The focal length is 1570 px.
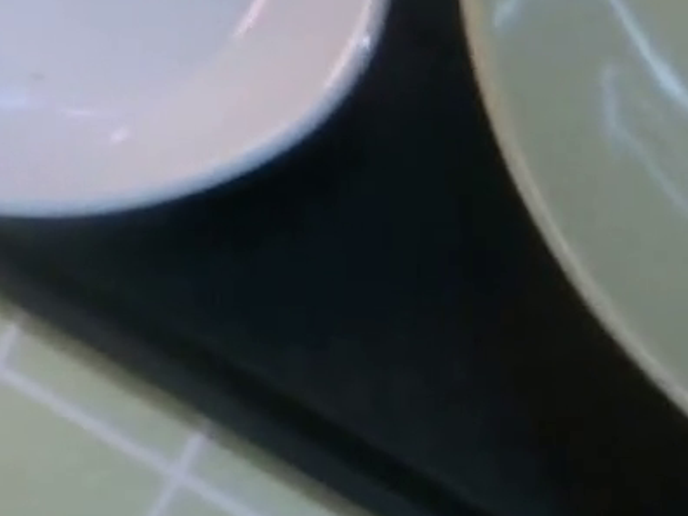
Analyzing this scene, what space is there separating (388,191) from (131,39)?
65mm

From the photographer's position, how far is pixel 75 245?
1.137 feet

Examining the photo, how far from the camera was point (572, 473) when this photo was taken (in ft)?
1.019

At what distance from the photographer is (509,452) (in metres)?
0.314

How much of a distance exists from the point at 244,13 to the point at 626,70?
0.303ft

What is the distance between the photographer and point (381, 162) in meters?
0.331

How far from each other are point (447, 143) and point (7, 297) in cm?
10.2

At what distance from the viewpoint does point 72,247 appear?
1.138 feet

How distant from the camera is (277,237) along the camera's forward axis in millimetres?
335

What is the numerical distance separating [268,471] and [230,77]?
8.3 centimetres

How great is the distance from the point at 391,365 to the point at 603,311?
7.9 centimetres

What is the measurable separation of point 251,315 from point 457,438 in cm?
5.2

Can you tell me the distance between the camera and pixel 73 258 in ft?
1.136

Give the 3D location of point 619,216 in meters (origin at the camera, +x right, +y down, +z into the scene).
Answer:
(0.047, -0.007, 0.267)

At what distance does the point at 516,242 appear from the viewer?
32.1 cm

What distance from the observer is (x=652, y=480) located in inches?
12.08

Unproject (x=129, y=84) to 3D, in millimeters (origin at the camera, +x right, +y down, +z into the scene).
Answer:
(-45, -37, 342)

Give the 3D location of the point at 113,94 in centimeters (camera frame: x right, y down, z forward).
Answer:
(-4.9, -3.5, 34.1)
